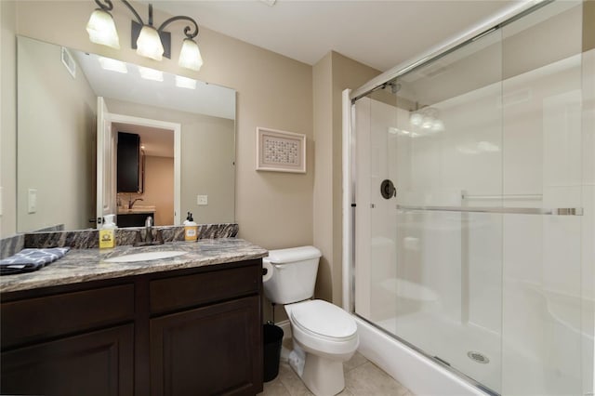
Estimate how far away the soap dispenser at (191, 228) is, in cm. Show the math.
Opposite edges: (189, 211), (191, 241)
Physical size ~ 19.4 cm
Size in the image = sqrt((191 - 189)**2 + (241 - 211)**2) = 30 px
Focal length ~ 230 px
Distance from the camera = focal length * physical size / size in the image = 230 * 19.4 / 30 = 148.7 cm
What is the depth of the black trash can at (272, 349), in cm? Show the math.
Opposite edges: (271, 323), (271, 380)
Physical size ~ 35.9 cm
Size in the image = 380 - 323 = 57 px
Distance from the camera = focal length * physical size / size in the image = 230 * 35.9 / 57 = 144.9 cm
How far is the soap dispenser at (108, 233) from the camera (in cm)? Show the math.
Opposite edges: (109, 214), (106, 248)
Physical size ~ 19.6 cm
Size in the image = sqrt((109 - 106)**2 + (248 - 214)**2) = 34 px
Distance from the camera = focal length * physical size / size in the image = 230 * 19.6 / 34 = 132.6 cm
